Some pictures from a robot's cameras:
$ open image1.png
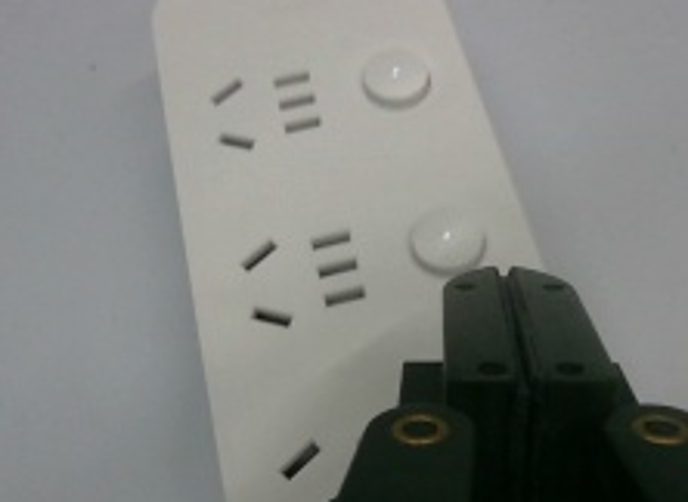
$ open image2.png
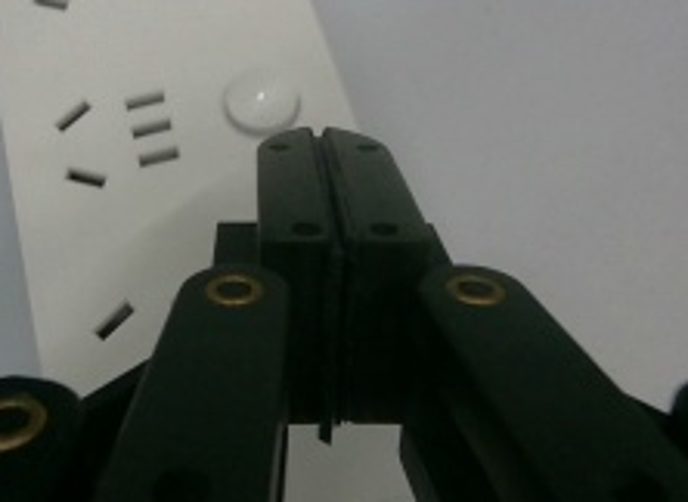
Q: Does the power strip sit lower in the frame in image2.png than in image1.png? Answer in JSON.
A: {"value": "no"}
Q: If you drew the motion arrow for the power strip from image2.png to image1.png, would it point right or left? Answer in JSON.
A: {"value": "right"}
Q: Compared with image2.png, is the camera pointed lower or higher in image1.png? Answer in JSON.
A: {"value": "higher"}
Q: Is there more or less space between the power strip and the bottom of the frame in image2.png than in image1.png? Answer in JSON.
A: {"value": "more"}
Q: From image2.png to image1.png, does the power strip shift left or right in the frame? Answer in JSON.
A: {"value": "right"}
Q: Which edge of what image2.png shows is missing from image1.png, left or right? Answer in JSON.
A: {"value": "right"}
